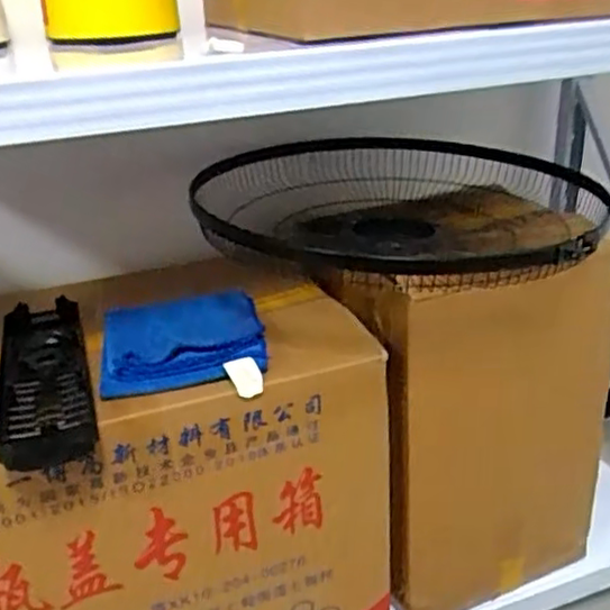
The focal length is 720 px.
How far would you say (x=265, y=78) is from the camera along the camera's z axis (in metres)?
0.635

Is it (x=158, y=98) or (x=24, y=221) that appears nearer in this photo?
(x=158, y=98)

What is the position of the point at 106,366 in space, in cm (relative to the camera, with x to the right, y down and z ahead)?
(-21.2, 6.6, 77.1)

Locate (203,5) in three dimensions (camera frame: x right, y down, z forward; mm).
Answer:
(-140, -416, 1007)

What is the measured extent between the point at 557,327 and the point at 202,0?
0.652 metres

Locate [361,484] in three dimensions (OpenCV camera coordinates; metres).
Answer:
(0.067, 0.213, 0.854)

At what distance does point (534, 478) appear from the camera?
1023mm

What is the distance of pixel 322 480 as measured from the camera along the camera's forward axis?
83.1cm

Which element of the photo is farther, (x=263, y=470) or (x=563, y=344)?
(x=563, y=344)

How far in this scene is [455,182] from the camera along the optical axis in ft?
3.487

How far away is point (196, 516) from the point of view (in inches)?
31.21

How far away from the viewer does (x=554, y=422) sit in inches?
38.83

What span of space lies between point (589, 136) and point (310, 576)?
2.745 ft

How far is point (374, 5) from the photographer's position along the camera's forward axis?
0.749 m

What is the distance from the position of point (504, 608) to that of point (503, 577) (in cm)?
4.9

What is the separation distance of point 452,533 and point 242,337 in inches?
17.09

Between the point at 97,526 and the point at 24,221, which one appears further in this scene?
the point at 24,221

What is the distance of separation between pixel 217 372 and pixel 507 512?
51.2 cm

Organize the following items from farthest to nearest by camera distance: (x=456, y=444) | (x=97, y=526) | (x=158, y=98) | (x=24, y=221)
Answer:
(x=24, y=221)
(x=456, y=444)
(x=97, y=526)
(x=158, y=98)

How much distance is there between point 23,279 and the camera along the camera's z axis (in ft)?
3.515

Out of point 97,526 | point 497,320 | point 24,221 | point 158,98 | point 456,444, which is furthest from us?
point 24,221

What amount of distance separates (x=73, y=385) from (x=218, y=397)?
161 mm

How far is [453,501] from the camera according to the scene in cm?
98.0
